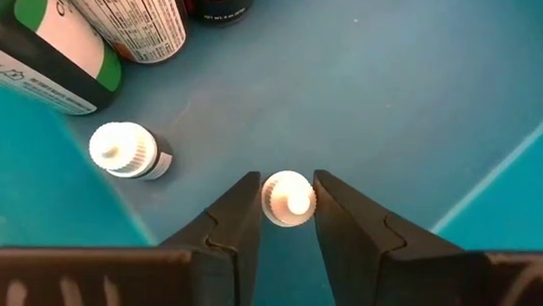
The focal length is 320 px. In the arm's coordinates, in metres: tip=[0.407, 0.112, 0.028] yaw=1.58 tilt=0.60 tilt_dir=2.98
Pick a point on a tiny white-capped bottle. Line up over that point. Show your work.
Tiny white-capped bottle: pixel (288, 198)
Spot straight below the gripper: (289, 186)
Error right in the image: about -0.003 m
Error up in the image: about -0.005 m
Image right, in the arm's axes = (cos(yaw), sin(yaw)) = (cos(1.58), sin(1.58)) = (-0.009, 1.000)
Image up, in the arm's axes = (-sin(yaw), cos(yaw)) = (-1.000, -0.009)
Move = error right * image right + error up * image up = -0.003 * (-0.009, 1.000) + (-0.005) * (-1.000, -0.009) = (0.005, -0.003) m
Goal = tip + move = (0.407, 0.112) + (0.005, -0.003) = (0.412, 0.109) m
Distance to move = sqrt(0.005^2 + (-0.003)^2) = 0.006 m
Lined up before moving (within 0.02 m)? 0.006 < 0.02, so yes
